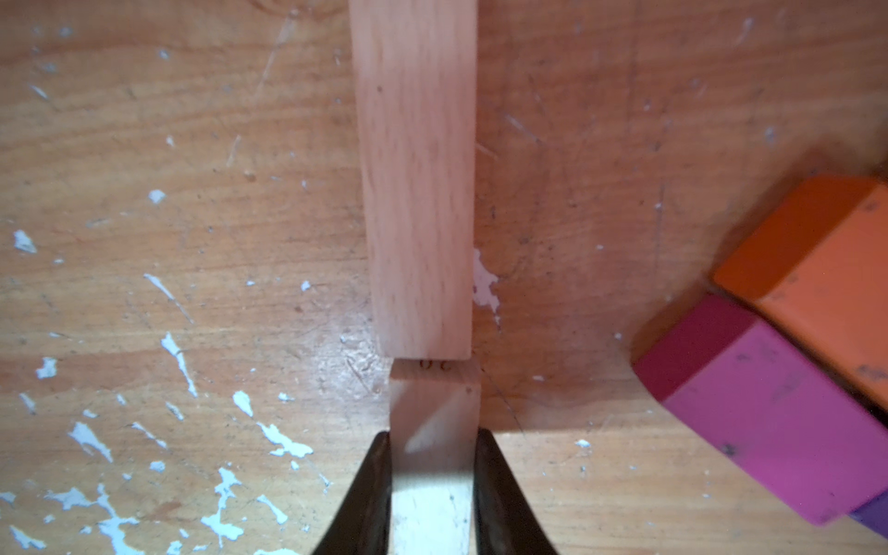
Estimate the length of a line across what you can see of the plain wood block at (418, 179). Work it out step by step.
Actual span ≈ 2.4 cm
Endpoints: (362, 179), (473, 179)
Apparent span = 473 − 362 = 111 px
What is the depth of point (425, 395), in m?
0.080
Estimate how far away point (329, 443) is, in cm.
11.0
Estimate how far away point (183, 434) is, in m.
0.115
